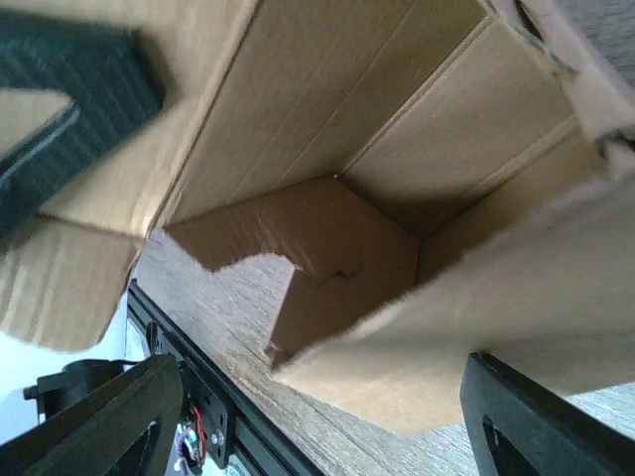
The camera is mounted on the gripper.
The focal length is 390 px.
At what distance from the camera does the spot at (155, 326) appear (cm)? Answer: roughly 52 cm
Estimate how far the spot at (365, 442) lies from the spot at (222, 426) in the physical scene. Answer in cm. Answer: roughly 19 cm
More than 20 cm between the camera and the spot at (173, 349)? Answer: yes
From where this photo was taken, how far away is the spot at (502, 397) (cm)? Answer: roughly 8 cm
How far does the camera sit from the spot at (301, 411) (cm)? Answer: roughly 29 cm
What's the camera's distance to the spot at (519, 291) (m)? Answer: roughly 0.07 m
